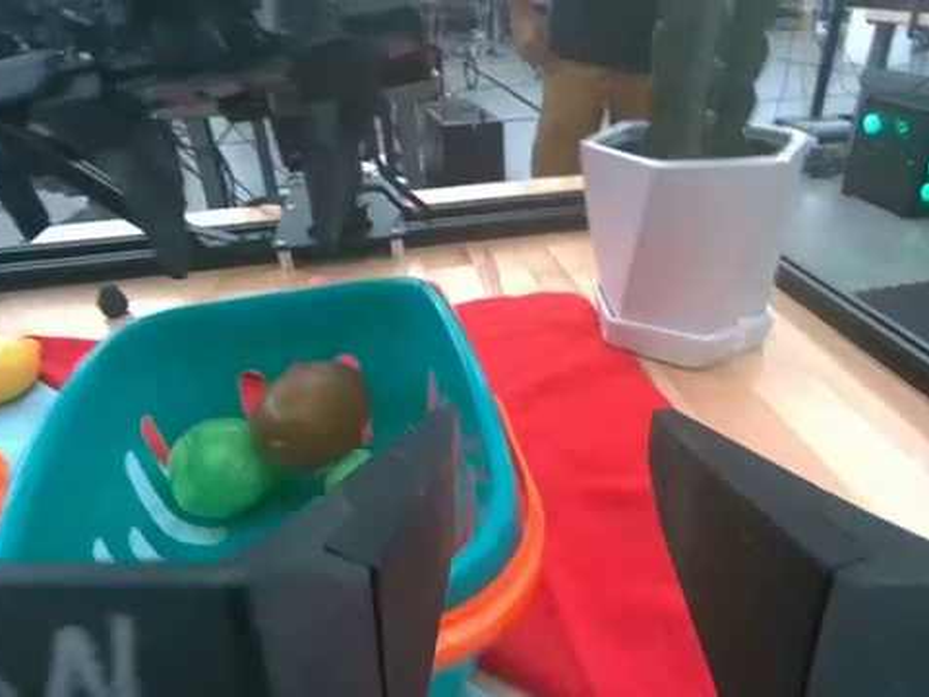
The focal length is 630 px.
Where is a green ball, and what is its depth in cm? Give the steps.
Location: (219, 473)
Edges: (194, 426), (236, 514)
Size in pixels = √((236 − 194)² + (514 − 426)²) = 98 px
Actual size ≈ 4.8 cm
Depth = focal length × actual size ÷ size in pixels = 630 × 4.8 ÷ 98 = 30.9 cm
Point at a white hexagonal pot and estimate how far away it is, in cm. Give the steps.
Location: (688, 215)
Edges: (594, 242), (781, 248)
Size in pixels = √((781 − 594)² + (248 − 242)²) = 187 px
Actual size ≈ 12.2 cm
Depth = focal length × actual size ÷ size in pixels = 630 × 12.2 ÷ 187 = 41.1 cm
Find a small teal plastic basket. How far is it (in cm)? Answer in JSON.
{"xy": [91, 512], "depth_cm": 24.5}
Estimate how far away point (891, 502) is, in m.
0.319
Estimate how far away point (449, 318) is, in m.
0.290
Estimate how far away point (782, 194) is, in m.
0.386
